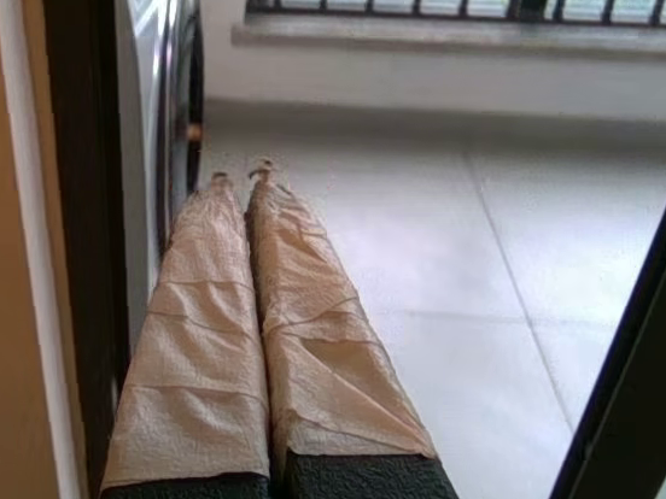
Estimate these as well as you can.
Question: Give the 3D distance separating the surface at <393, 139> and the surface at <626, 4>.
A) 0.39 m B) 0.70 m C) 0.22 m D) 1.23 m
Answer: B

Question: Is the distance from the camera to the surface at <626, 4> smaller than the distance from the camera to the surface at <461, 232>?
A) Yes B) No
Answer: B

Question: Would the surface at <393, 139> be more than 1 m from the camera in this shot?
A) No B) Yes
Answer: B

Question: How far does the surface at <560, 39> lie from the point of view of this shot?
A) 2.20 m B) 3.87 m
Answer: A

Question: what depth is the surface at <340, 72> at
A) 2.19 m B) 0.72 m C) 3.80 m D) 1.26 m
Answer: A

